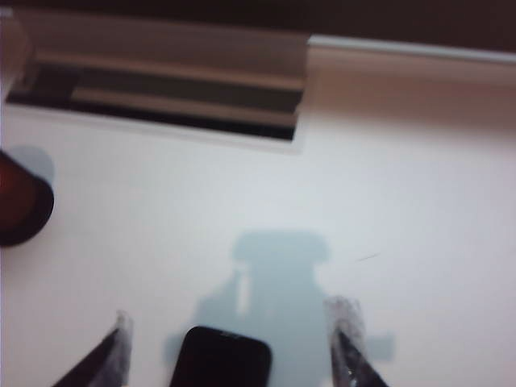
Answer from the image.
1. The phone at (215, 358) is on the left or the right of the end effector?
The answer is left.
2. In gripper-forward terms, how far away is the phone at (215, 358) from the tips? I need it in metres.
Approx. 0.135 metres.
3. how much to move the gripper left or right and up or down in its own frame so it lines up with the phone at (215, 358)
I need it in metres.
It's 0.035 metres left and 0.210 metres down in the gripper's frame.
